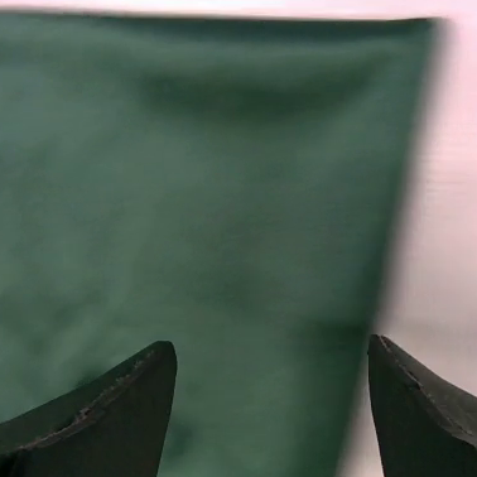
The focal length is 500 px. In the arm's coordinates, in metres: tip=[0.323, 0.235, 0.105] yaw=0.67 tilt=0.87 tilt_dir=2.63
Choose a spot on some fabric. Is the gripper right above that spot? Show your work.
Fabric: pixel (186, 182)
Going straight down, the gripper lands at: (340, 320)
Gap right in the picture ≈ -0.074 m
Gap up in the picture ≈ 0.061 m
Picture right, in the arm's axes = (cos(yaw), sin(yaw)) = (cos(0.67), sin(0.67)) = (0.784, 0.621)
Picture up, in the arm's axes = (-sin(yaw), cos(yaw)) = (-0.621, 0.784)
Move = gap right × picture right + gap up × picture up = -0.074 × (0.784, 0.621) + 0.061 × (-0.621, 0.784) = (-0.096, 0.002) m
New position = tip + move = (0.323, 0.235) + (-0.096, 0.002) = (0.227, 0.237) m
Distance to move = √((-0.096)² + 0.002²) = 0.096 m
Lined up (within 0.02 m)? 0.096 ≥ 0.02, so no
